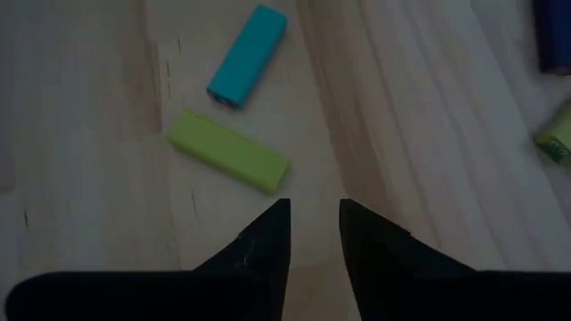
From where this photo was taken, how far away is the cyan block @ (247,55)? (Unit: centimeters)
19.5 cm.
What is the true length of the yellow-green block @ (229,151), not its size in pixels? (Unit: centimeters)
7.8 cm.
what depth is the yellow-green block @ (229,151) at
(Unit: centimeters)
17.7 cm.
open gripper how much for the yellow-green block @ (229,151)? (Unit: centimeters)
2.5 cm.
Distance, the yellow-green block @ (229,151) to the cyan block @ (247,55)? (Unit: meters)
0.068 m.
